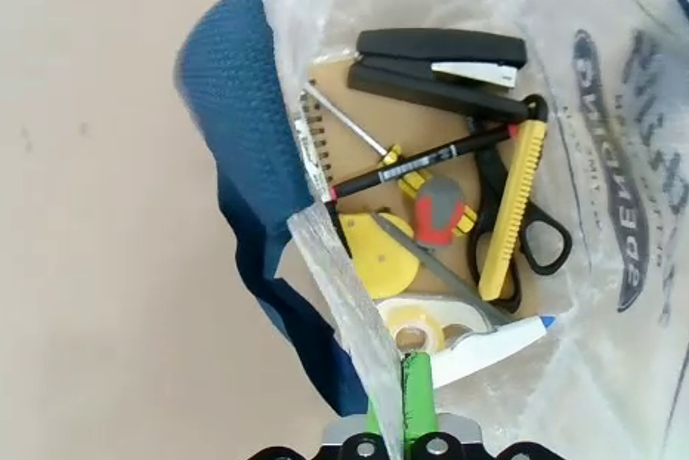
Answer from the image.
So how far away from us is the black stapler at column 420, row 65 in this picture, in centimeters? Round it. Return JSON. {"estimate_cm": 35}
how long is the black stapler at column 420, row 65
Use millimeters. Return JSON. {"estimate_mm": 109}
